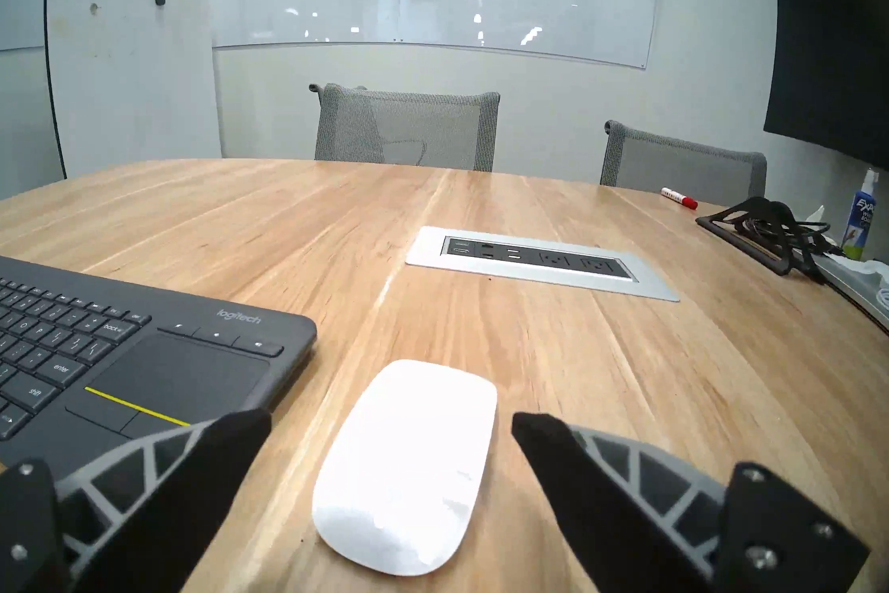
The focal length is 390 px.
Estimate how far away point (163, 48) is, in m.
1.93
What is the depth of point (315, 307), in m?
0.28
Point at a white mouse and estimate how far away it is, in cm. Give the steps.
Position in the image: (397, 484)
Edges: (332, 443), (478, 488)
Size in pixels = sqrt((478 - 332)^2 + (488 - 443)^2) = 153 px
Real size: about 5.7 cm
Depth = focal length * real size / size in pixels = 390 * 5.7 / 153 = 14.5 cm
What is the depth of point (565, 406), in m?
0.20
